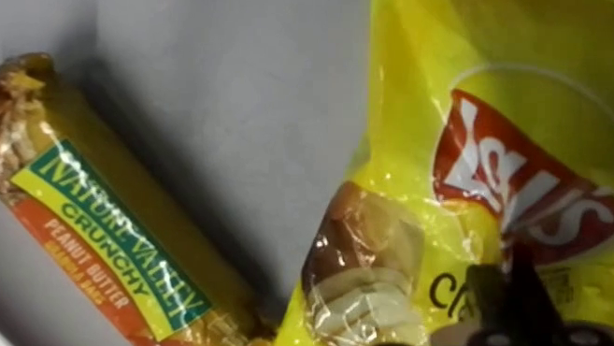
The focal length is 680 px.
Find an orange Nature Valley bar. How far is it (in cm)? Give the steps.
Location: (103, 237)
Endpoints: (62, 269), (160, 184)
Apparent span = √((160 − 62)² + (269 − 184)²) = 130 px
True span ≈ 4.1 cm
Depth = focal length × true span / apparent span = 680 × 4.1 / 130 = 21.4 cm
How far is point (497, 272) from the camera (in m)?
0.154
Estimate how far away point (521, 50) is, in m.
0.143
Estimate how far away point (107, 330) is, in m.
0.249
